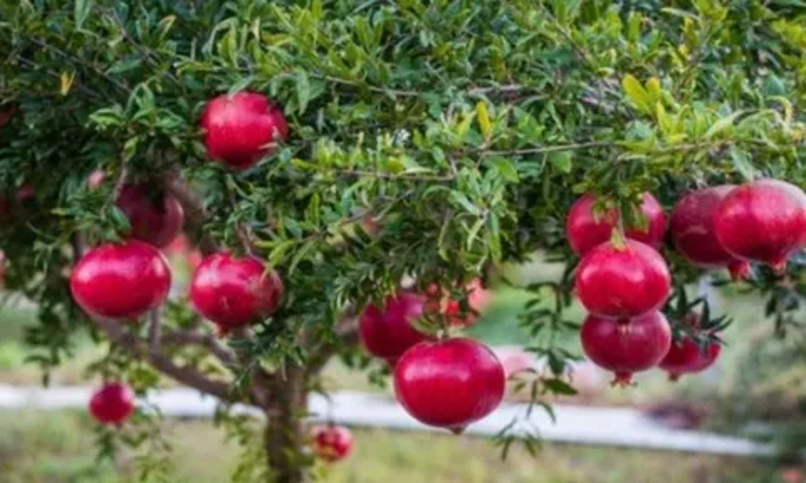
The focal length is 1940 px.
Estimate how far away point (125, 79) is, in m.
1.726
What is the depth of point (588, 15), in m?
1.642
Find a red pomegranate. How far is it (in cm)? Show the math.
Position in the image: (449, 383)
Opposite edges: (395, 383), (504, 383)
Apparent size = 504 - 395 = 109 px
Physical size ~ 9.0 cm
Distance from the camera = focal length * physical size / apparent size = 1940 * 9.0 / 109 = 160.2 cm
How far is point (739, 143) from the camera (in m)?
1.434
